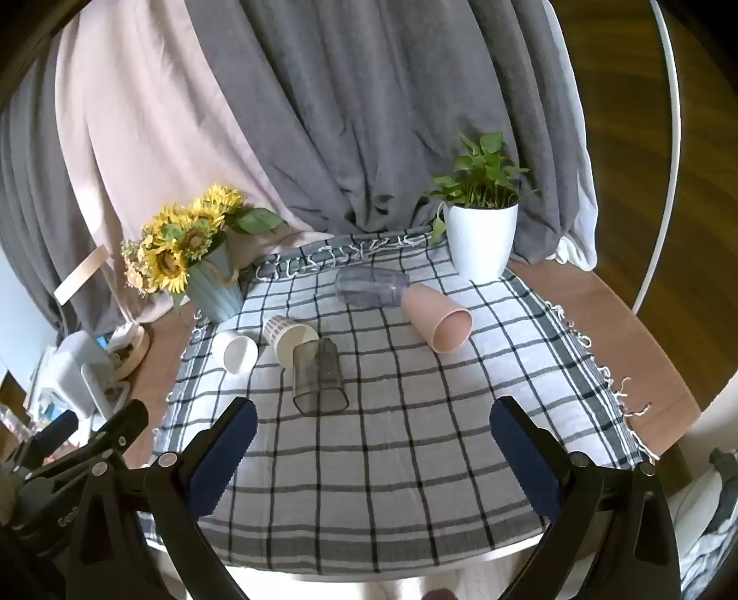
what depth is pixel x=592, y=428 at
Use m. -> about 0.253 m
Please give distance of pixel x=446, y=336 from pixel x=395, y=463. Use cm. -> about 19.7 cm
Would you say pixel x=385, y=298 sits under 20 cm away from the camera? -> no
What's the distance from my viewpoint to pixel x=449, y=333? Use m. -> about 0.406 m
